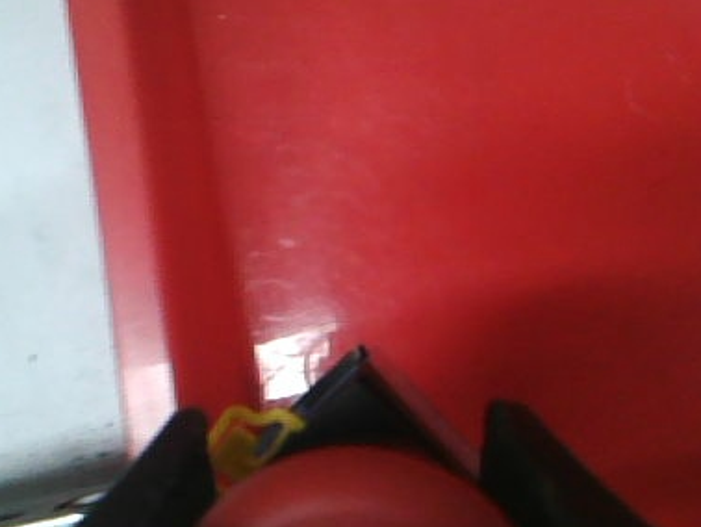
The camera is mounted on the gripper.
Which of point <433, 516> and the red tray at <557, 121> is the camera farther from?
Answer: the red tray at <557, 121>
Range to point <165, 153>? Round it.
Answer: 22 cm
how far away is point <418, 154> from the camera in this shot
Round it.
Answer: 23 cm
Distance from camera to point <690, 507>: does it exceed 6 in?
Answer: yes
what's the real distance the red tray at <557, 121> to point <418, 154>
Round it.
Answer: 4 cm
